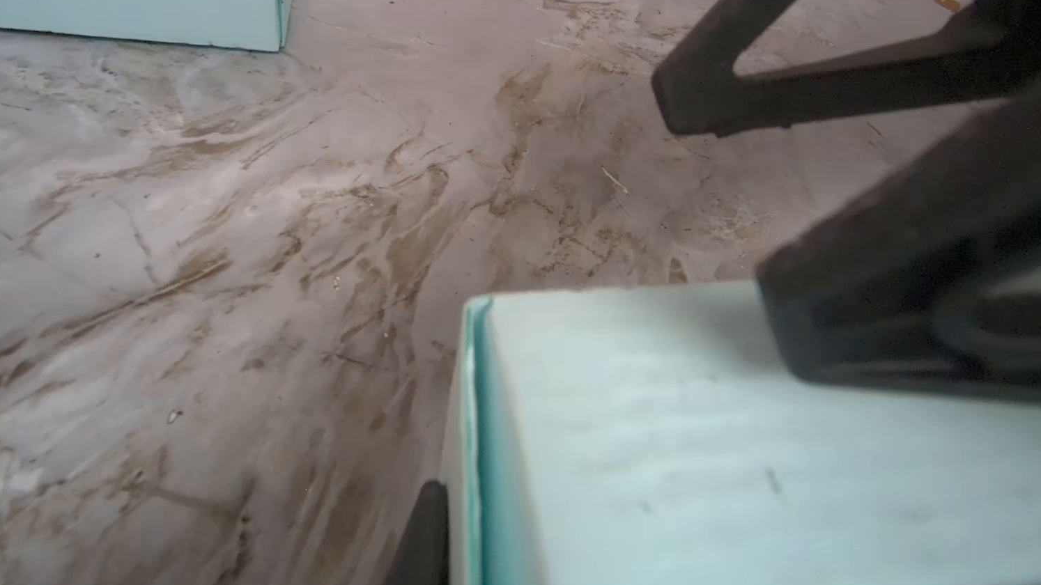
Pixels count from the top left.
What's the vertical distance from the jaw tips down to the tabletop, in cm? 5.2 cm
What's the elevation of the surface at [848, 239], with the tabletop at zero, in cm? 12.7 cm
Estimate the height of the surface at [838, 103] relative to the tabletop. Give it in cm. 10.8 cm
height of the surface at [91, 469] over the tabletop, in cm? 0.0 cm
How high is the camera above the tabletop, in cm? 15.6 cm
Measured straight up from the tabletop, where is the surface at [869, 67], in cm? 11.5 cm
